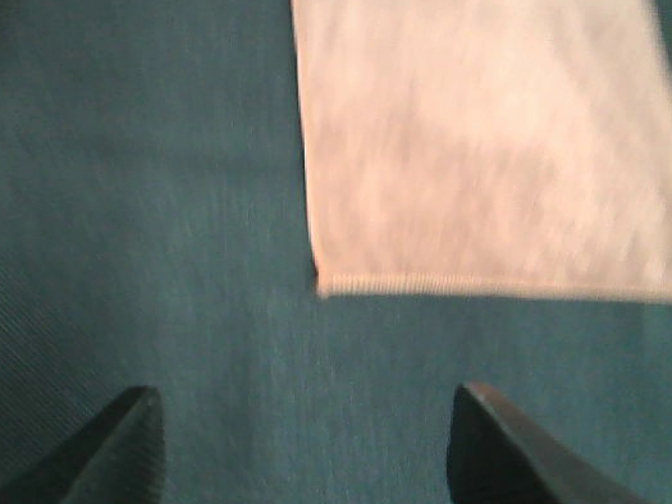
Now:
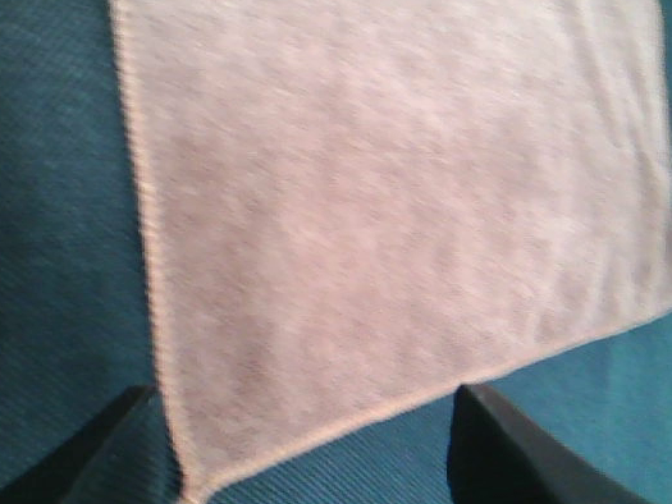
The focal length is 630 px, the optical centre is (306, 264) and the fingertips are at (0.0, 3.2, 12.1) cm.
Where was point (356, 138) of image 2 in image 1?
[423, 141]
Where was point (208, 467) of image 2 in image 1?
[330, 268]
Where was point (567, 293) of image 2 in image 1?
[593, 257]
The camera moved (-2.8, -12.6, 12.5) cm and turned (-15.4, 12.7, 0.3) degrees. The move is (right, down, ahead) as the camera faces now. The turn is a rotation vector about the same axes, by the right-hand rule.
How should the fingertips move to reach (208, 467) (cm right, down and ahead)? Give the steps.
In image 1: (330, 268)
Lens distortion: small
Corrected for the turn = (330, 268) rotated by (15.4, -12.7, -0.3) degrees = (186, 93)
Shift in y = 93 − 467 = -374 px
Pixels from centre = 93 − 264 = -171 px
Depth = (focal length × move down − pixels from centre × move ahead) ÷ shift = (630 × (-12.6) − (-171) × 12.5) ÷ (-374) = (-7938 − (-2137.5)) ÷ (-374) = -5800.5 ÷ (-374) = 15.5 cm
Right of the camera = (x − centre x) × depth ÷ focal length = (208 − 306) × 15.5 ÷ 630 = -2.4 cm
Down from the camera = (y − centre y) × depth ÷ focal length = (467 − 264) × 15.5 ÷ 630 = 5.0 cm
Offset = (right, down, depth) − fingertips = (-2.4, 5.0, 15.5) − (0.0, 3.2, 12.1) = (-2.4, 1.8, 3.4) cm
Between the fingers? no
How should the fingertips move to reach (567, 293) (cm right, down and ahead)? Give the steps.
In image 1: (593, 257)
Lens distortion: small
Corrected for the turn = (593, 257) rotated by (15.4, -12.7, -0.3) degrees = (444, 88)
Shift in y = 88 − 293 = -205 px
Pixels from centre = 88 − 264 = -176 px
Depth = (focal length × move down − pixels from centre × move ahead) ÷ shift = (630 × (-12.6) − (-176) × 12.5) ÷ (-205) = (-7938 − (-2200)) ÷ (-205) = -5738 ÷ (-205) = 28.0 cm
Right of the camera = (x − centre x) × depth ÷ focal length = (567 − 306) × 28.0 ÷ 630 = 11.6 cm
Down from the camera = (y − centre y) × depth ÷ focal length = (293 − 264) × 28.0 ÷ 630 = 1.3 cm
Offset = (right, down, depth) − fingertips = (11.6, 1.3, 28.0) − (0.0, 3.2, 12.1) = (11.6, -1.9, 15.9) cm
Between the fingers? no
